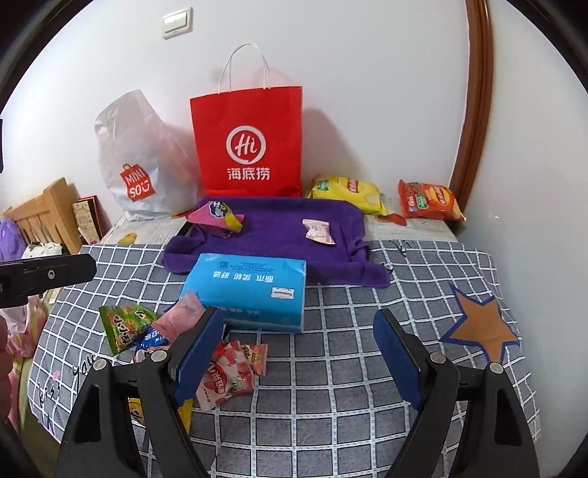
Measured in 3D, the distance from the spot at pixel (224, 429) to the spot at pixel (400, 349) is 21.4 cm.
The spot at pixel (400, 349) lies at roughly 7.8 cm from the camera.
Looking at the spot at pixel (224, 429) and the spot at pixel (400, 343), the camera sits closer to the spot at pixel (400, 343).
